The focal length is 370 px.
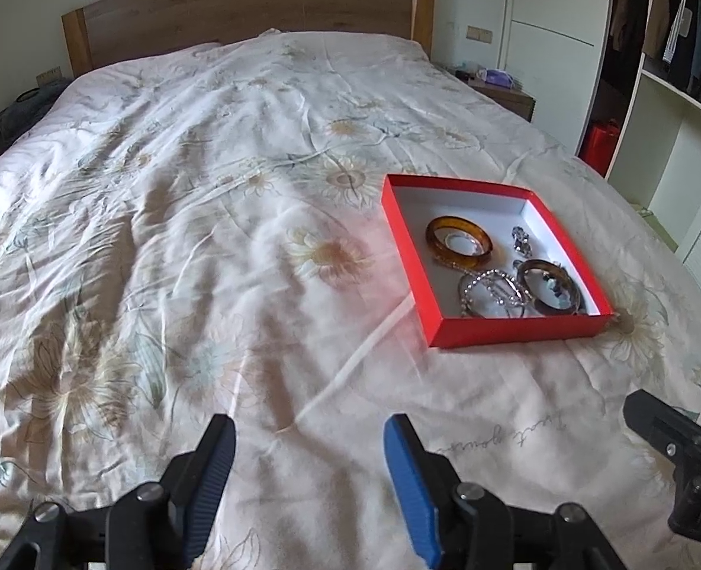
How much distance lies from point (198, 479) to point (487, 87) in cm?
195.9

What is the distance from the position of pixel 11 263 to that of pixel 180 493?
0.46 metres

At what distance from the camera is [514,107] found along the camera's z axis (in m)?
1.61

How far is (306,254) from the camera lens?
1.157 ft

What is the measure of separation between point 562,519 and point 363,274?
29.4cm

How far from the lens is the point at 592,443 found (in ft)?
0.72

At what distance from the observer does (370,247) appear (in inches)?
14.77

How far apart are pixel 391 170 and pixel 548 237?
0.740ft

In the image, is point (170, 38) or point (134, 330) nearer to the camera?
point (134, 330)

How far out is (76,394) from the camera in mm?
221

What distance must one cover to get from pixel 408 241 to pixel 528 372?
0.15m

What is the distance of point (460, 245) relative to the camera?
382mm

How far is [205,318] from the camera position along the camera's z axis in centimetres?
29.8

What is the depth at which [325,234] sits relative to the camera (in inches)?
14.71

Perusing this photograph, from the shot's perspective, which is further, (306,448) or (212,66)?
(212,66)

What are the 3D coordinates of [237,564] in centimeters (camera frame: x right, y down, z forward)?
(-6.0, 15.7, 15.3)

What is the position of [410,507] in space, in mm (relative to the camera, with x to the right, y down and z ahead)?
(17, 57, 81)

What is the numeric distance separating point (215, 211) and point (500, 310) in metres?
0.33

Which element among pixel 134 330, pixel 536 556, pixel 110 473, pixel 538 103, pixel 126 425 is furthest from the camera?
pixel 538 103

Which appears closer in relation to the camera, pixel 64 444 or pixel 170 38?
pixel 64 444

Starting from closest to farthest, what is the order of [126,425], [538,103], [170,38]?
1. [126,425]
2. [170,38]
3. [538,103]

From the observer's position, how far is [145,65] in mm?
1082

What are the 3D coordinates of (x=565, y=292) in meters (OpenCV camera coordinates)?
(0.237, 0.002, 0.351)
